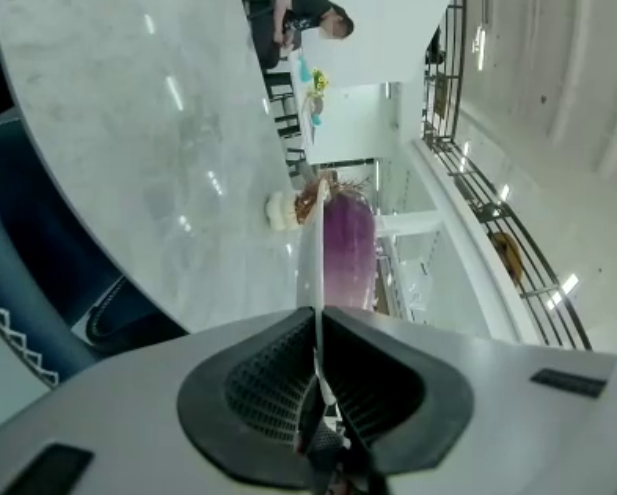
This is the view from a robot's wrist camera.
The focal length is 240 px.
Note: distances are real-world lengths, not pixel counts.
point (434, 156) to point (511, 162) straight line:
2.696 m
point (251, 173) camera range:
0.553 m
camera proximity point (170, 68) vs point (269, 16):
point (170, 68)
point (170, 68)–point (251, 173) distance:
0.321 m
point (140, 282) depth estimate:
0.234 m
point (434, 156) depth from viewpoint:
4.261 m
